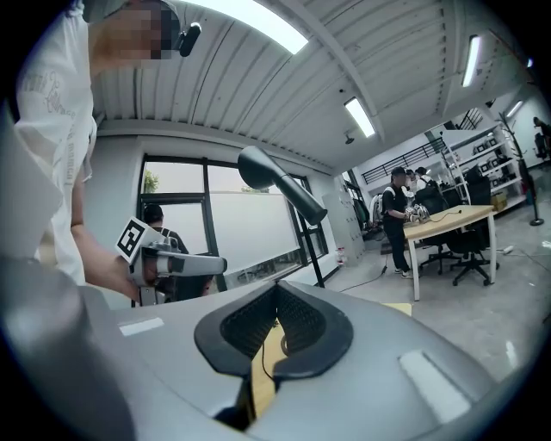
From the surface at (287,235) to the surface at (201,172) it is 195 cm.
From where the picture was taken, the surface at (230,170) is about 221 cm away.
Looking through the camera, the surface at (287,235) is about 262 cm away.
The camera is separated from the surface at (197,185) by 178 cm.
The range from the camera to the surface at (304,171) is 330 cm.
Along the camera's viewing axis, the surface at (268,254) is 223 cm out.
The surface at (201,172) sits 186 cm from the camera.
